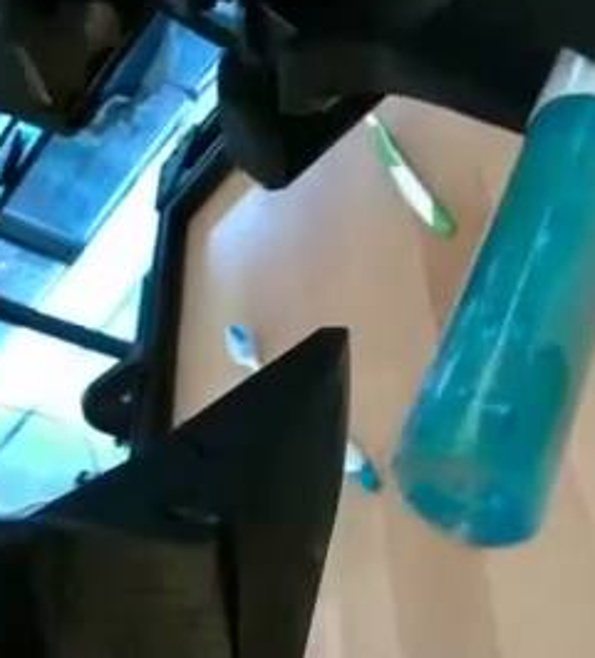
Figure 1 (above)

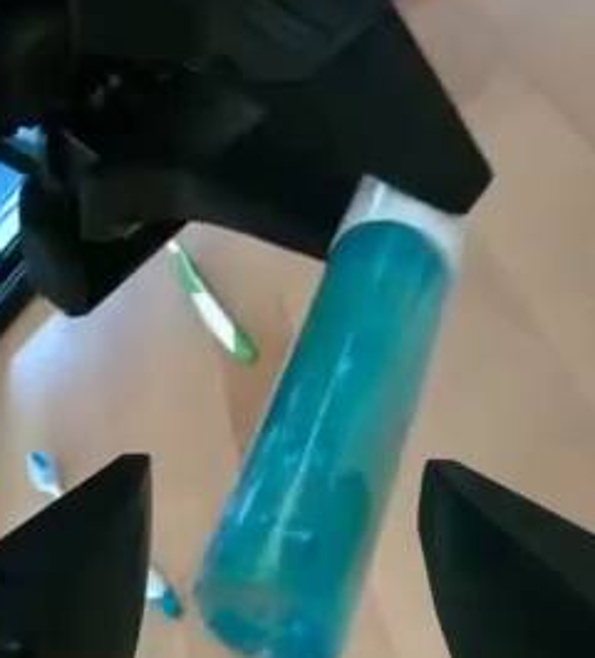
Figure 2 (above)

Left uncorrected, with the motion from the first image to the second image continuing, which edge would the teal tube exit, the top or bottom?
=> bottom
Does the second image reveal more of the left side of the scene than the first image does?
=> no
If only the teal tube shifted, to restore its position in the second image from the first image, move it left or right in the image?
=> left
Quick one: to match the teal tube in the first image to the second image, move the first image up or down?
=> down
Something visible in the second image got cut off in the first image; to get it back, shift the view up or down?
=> up
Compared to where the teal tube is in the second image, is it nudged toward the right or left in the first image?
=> right
